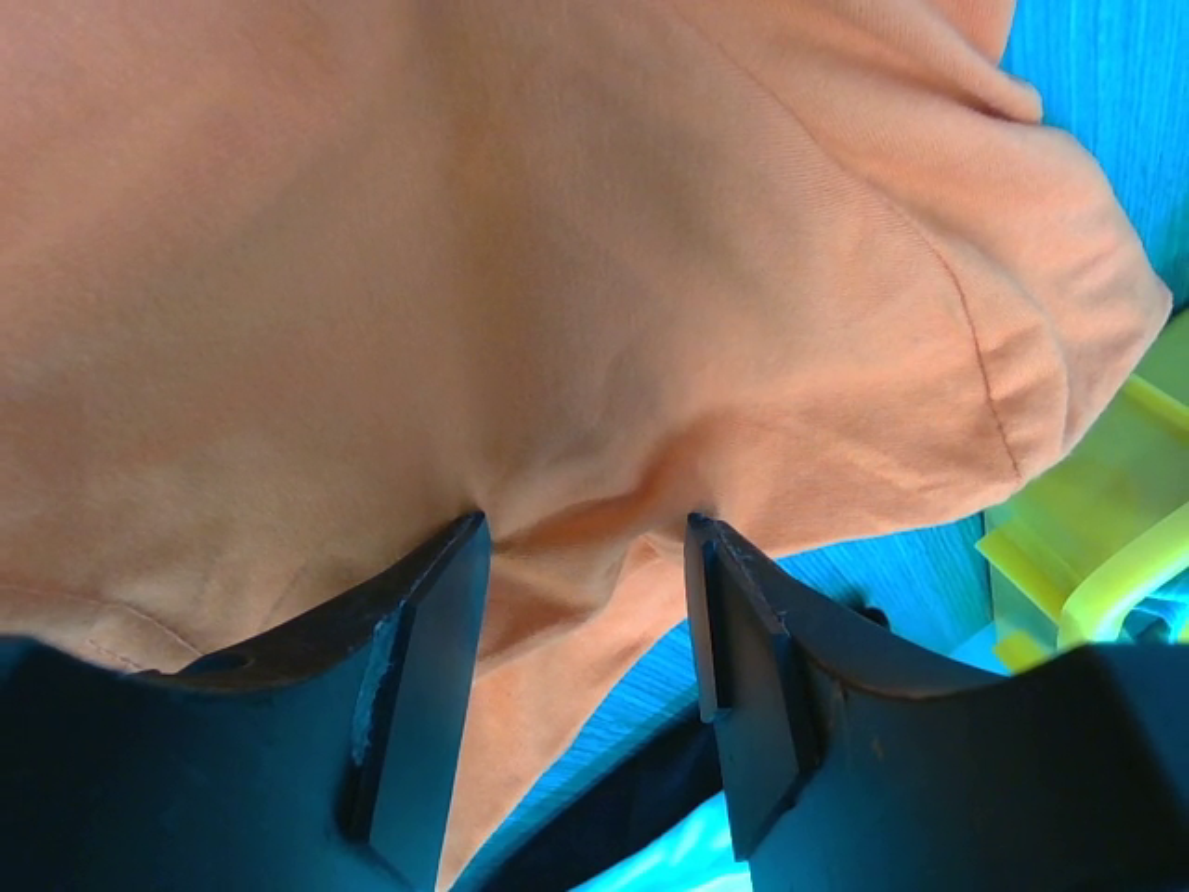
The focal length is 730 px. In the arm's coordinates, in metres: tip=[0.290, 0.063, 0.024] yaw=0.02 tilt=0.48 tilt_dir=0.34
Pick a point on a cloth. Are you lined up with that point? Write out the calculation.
Cloth: pixel (365, 270)
Spot straight below the gripper: (583, 533)
Offset right in the picture ≈ -0.031 m
Offset up in the picture ≈ 0.062 m
Picture right, in the arm's axes = (cos(yaw), sin(yaw)) = (cos(0.02), sin(0.02)) = (1.000, 0.020)
Picture up, in the arm's axes = (-sin(yaw), cos(yaw)) = (-0.020, 1.000)
Move = offset right × picture right + offset up × picture up = -0.031 × (1.000, 0.020) + 0.062 × (-0.020, 1.000) = (-0.032, 0.061) m
New position = tip + move = (0.290, 0.063) + (-0.032, 0.061) = (0.258, 0.124) m
Distance to move = √((-0.032)² + 0.061²) = 0.069 m
Lined up (within 0.02 m)? 0.069 ≥ 0.02, so no
